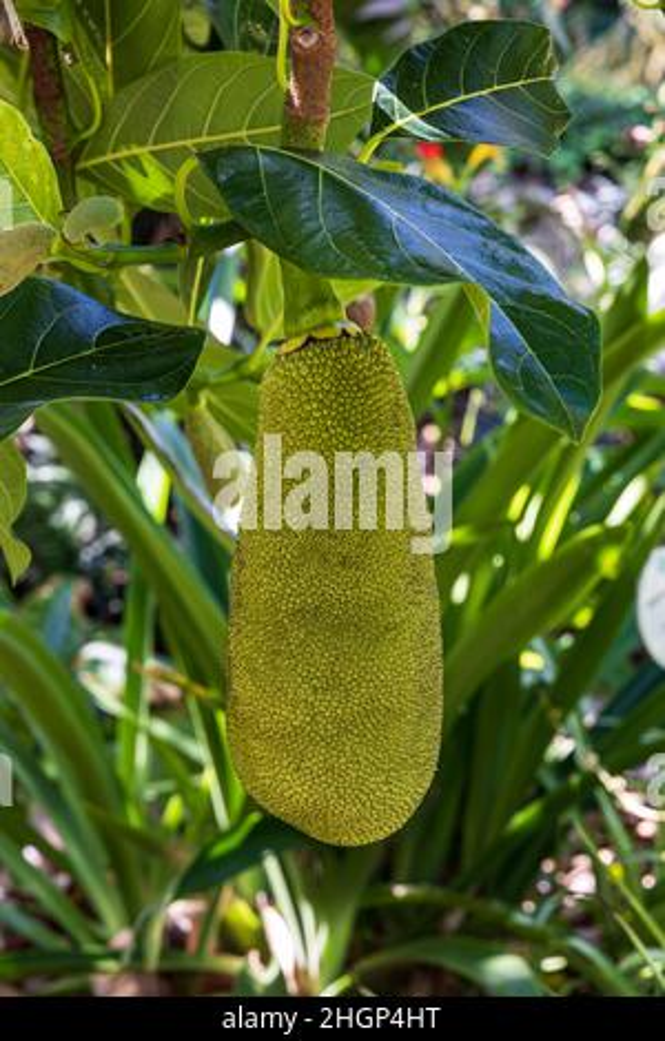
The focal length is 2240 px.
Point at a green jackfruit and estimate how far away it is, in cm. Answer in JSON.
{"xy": [335, 616], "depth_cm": 115.9}
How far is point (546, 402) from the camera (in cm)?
101.4
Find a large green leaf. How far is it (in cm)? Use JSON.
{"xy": [422, 253], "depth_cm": 100.5}
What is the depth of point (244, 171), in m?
1.034
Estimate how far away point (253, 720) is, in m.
1.178
